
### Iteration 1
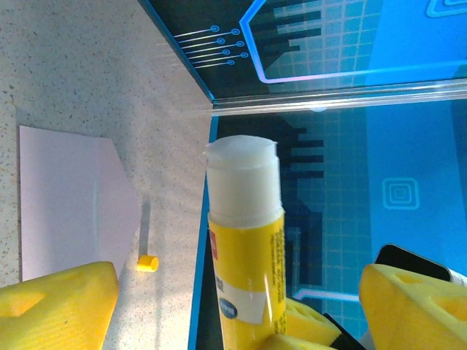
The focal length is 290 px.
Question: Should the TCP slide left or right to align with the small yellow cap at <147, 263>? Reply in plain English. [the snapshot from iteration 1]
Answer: Confirmed: left.


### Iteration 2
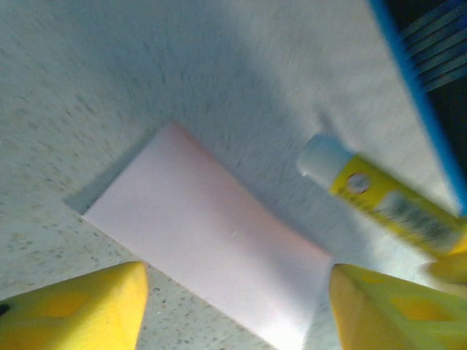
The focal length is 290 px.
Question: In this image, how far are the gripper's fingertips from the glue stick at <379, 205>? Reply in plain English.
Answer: The gap is 0.080 m.

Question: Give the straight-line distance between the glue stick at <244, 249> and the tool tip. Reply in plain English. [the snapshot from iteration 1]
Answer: The fingertips are 0.014 m from the glue stick at <244, 249>.

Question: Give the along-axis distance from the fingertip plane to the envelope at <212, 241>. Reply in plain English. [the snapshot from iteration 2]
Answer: Something like 0.121 m.

